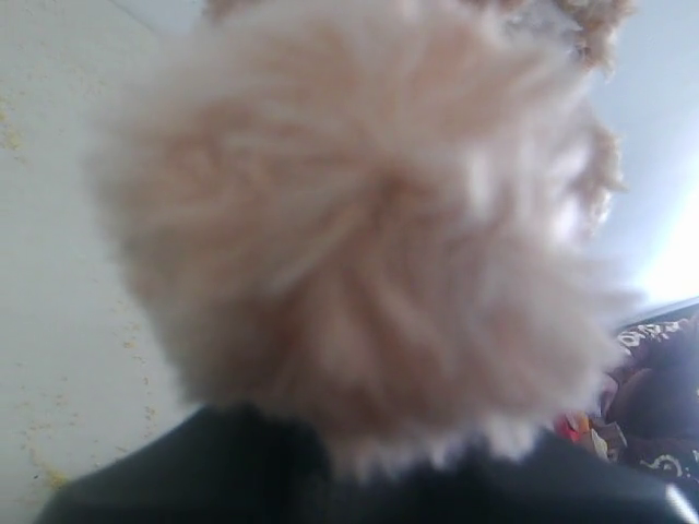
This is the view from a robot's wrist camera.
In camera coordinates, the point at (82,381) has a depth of 29.4 cm.
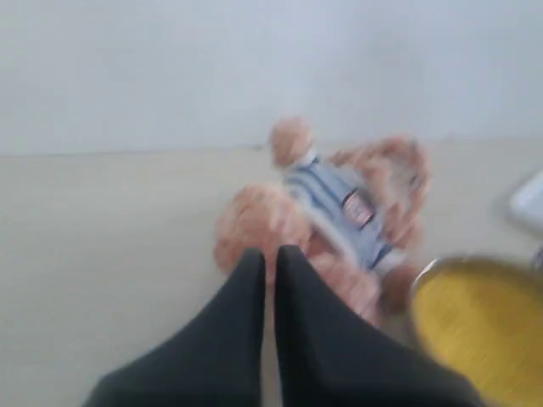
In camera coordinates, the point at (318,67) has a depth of 63.3 cm.
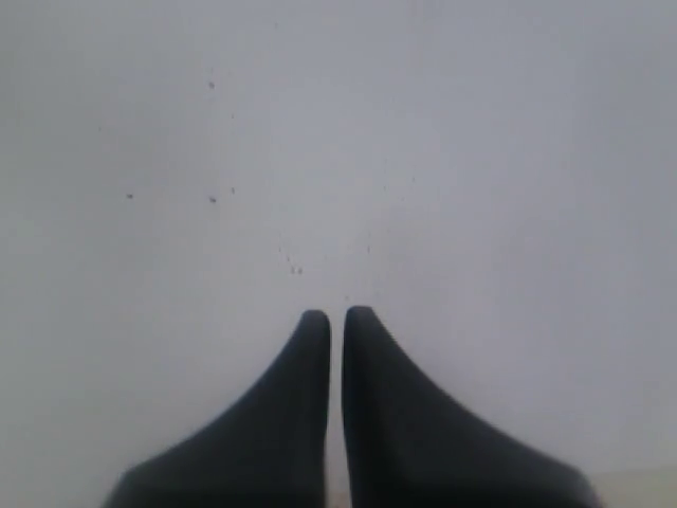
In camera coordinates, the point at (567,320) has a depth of 72.9 cm.
